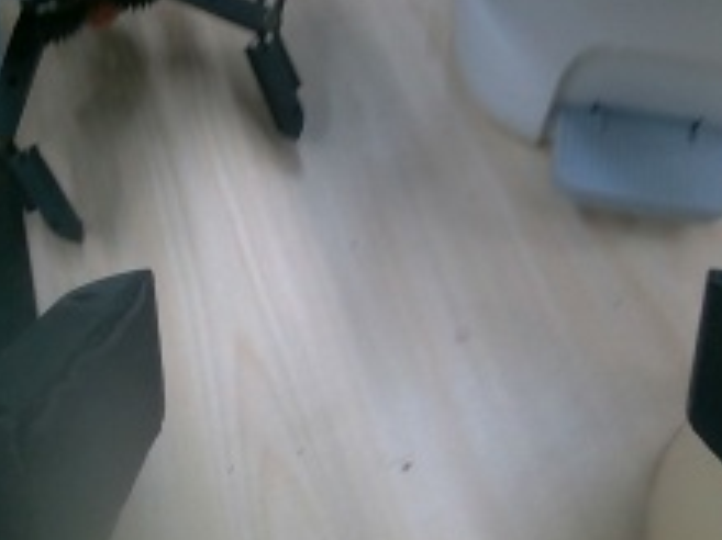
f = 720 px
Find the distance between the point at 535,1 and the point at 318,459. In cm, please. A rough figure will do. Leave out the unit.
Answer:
17
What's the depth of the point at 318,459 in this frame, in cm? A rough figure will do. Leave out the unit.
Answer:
25
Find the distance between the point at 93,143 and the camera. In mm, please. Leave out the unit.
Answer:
311
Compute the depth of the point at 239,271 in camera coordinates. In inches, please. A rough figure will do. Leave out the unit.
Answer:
11
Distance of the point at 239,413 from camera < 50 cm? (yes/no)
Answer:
Yes.
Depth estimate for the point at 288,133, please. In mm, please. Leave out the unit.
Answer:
298
